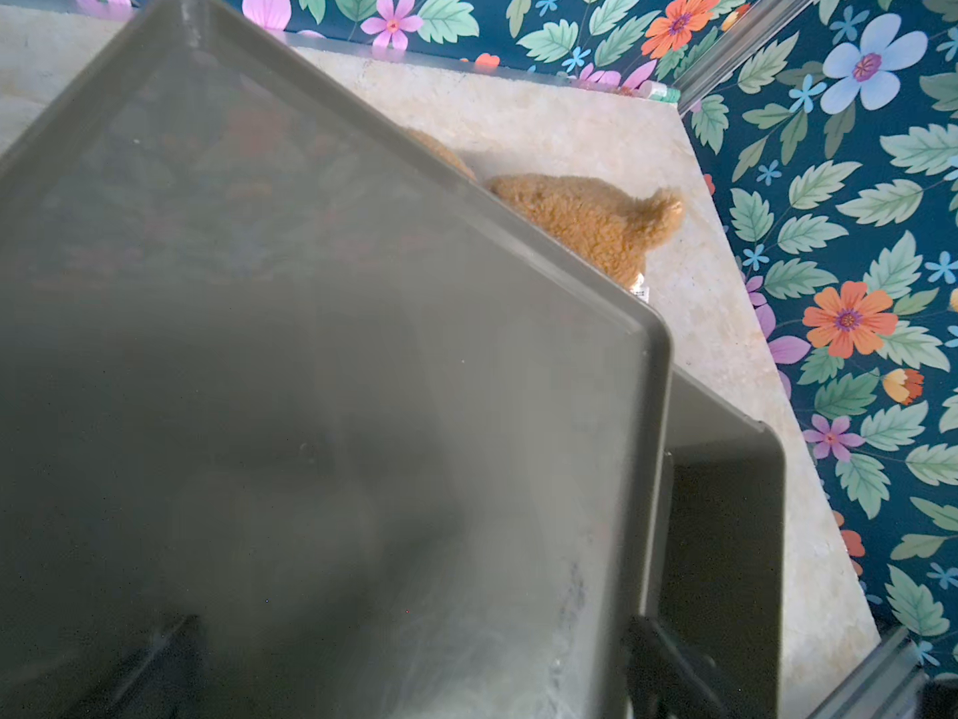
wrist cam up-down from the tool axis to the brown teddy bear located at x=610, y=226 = 43 millimeters up
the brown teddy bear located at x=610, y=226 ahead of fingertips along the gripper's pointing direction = 248 millimeters
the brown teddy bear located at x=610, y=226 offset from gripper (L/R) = 125 millimeters to the right
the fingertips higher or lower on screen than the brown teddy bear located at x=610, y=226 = lower
